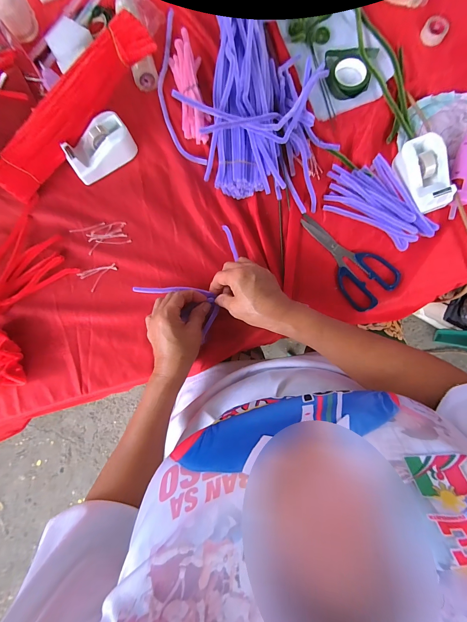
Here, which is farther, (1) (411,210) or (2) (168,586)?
(1) (411,210)

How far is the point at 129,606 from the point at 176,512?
1.81 inches

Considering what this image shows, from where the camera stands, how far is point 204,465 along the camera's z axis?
0.197 meters

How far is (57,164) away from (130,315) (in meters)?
0.255

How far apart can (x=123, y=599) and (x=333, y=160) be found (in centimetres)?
53.6

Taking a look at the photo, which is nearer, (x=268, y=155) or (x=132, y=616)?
(x=132, y=616)

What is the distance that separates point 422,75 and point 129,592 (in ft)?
2.336

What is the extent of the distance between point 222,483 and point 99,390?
30.1 cm

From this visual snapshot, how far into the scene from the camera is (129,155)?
16.33 inches

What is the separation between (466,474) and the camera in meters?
0.145

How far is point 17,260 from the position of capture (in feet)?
1.378

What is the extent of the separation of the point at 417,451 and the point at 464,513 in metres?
0.032

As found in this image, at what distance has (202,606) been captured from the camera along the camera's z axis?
0.444ft

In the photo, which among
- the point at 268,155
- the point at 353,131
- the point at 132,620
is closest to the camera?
the point at 132,620

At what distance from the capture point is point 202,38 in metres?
0.445

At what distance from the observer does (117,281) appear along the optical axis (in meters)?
0.419

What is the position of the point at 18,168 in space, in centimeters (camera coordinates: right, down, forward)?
(-30.8, -20.5, 38.2)

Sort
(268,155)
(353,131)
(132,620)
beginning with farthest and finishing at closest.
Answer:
(353,131) → (268,155) → (132,620)

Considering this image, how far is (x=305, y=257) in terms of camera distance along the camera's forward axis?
40.8 cm

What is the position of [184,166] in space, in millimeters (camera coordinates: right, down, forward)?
(-78, -232, 427)

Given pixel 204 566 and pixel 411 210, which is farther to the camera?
pixel 411 210

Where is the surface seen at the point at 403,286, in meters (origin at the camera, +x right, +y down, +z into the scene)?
(0.257, -0.037, 0.402)

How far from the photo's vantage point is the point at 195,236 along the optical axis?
423 mm
